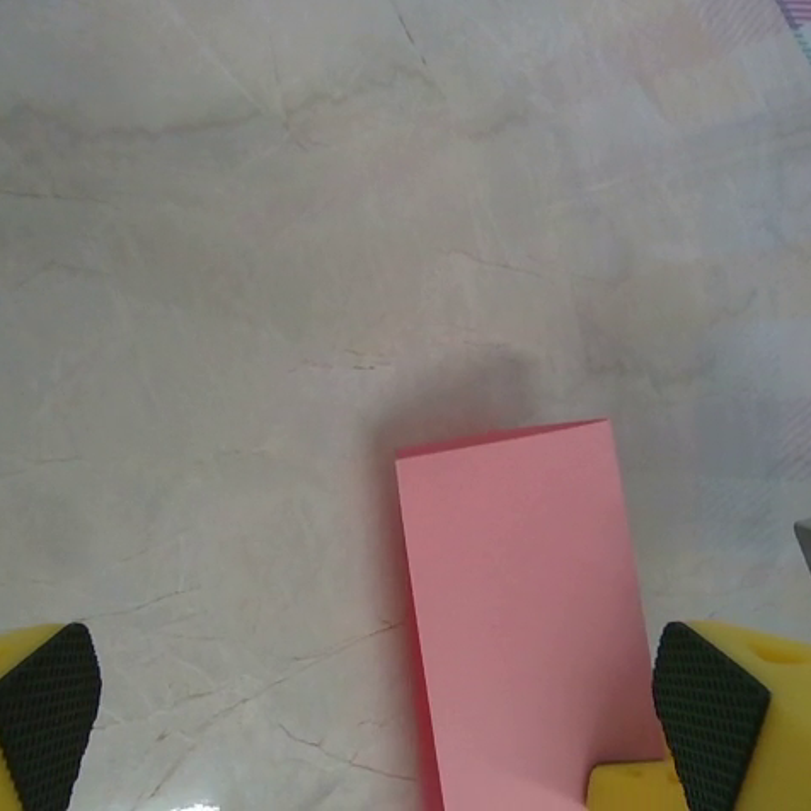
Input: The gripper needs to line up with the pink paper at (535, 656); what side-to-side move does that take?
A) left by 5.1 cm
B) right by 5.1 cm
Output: B
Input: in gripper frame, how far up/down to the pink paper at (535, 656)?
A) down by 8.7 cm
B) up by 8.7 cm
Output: A
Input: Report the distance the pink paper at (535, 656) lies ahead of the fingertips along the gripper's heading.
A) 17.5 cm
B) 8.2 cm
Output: B
